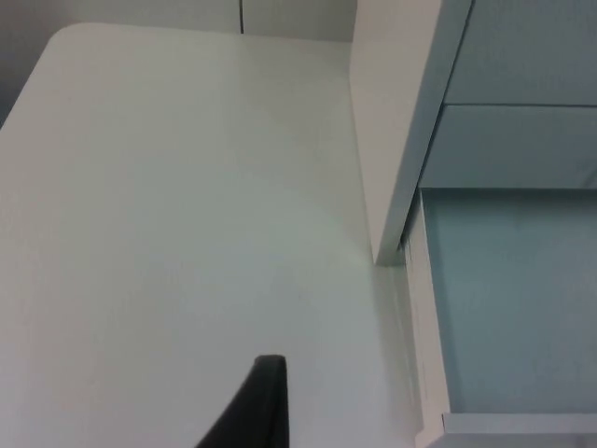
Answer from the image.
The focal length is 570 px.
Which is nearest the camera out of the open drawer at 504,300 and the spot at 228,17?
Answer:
the open drawer at 504,300
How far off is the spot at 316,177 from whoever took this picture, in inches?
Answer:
21.1 in
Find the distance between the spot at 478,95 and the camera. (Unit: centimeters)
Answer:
33.6 cm
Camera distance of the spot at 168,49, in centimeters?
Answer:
64.2 cm
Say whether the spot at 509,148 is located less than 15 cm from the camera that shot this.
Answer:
nope
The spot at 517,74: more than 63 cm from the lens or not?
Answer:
nope
